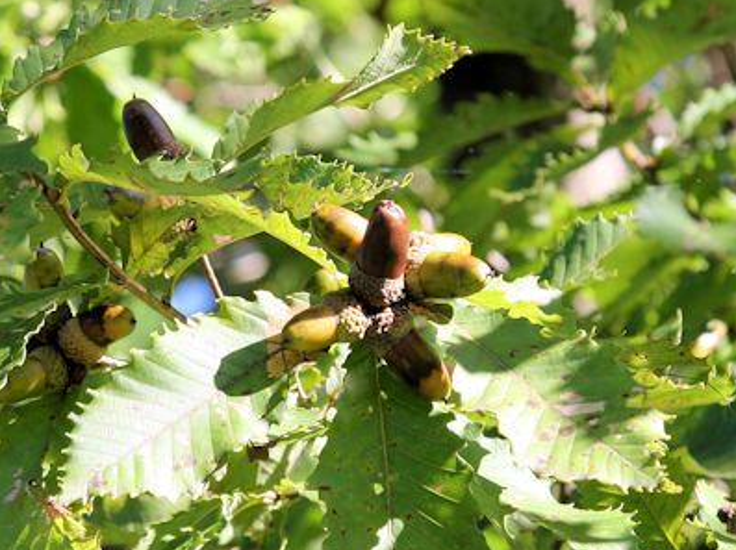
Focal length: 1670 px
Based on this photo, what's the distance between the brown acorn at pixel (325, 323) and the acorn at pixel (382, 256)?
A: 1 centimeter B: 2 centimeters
B
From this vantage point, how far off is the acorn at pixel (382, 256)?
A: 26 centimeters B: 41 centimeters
B
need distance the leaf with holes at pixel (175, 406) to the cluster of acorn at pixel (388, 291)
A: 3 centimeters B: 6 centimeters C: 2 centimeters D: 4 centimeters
B
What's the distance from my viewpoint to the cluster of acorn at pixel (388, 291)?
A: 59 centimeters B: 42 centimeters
B
